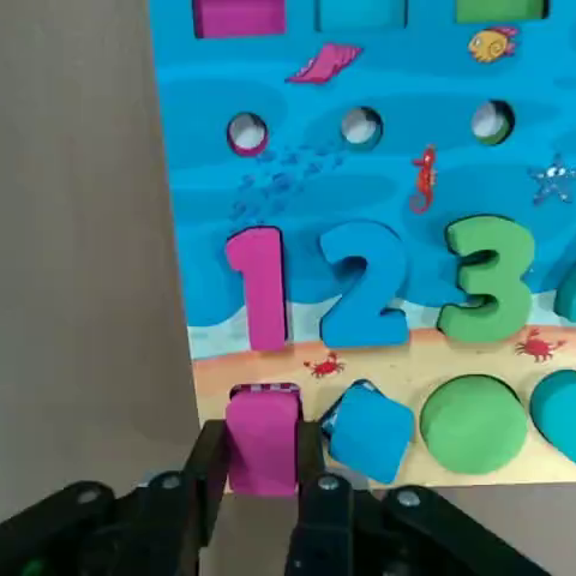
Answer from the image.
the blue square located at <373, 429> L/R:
right
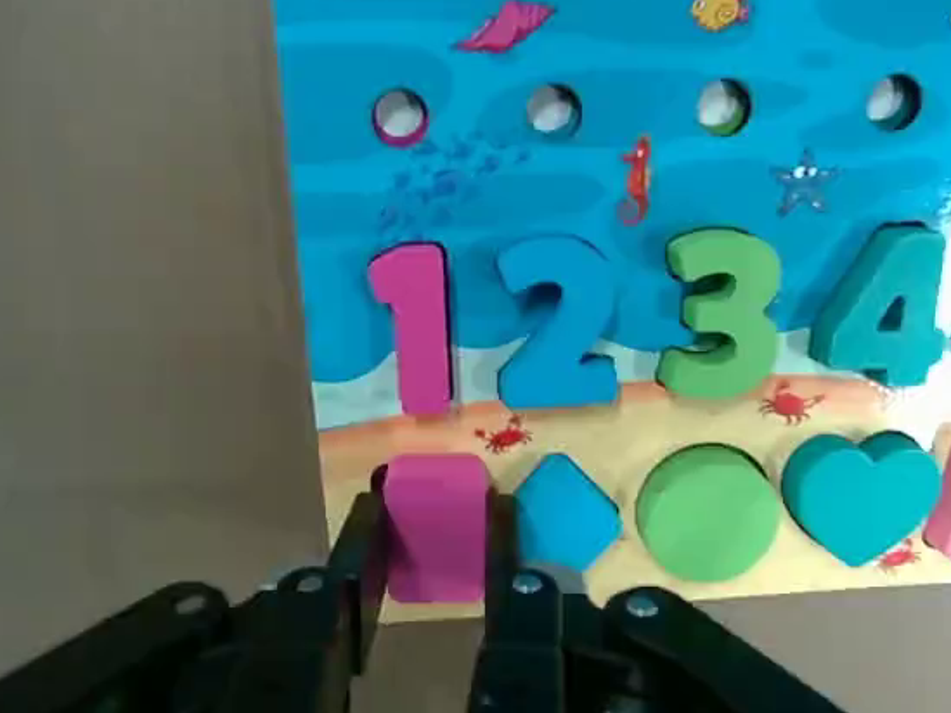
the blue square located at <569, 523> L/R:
right
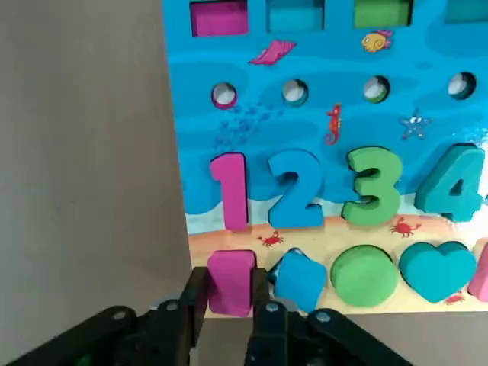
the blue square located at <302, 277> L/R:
right
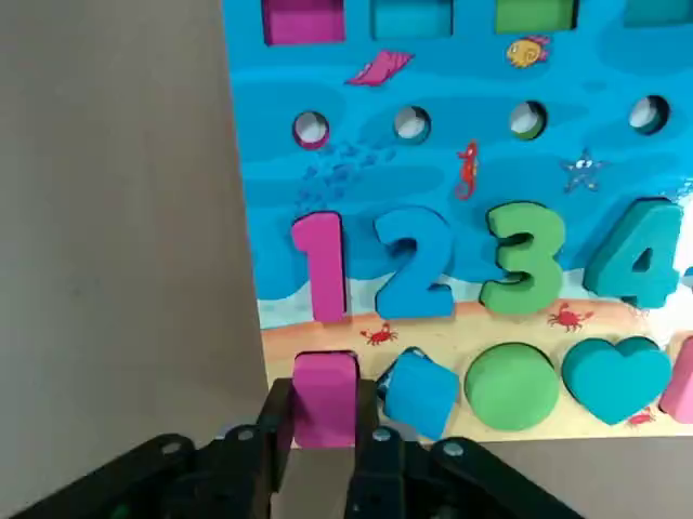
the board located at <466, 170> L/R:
right
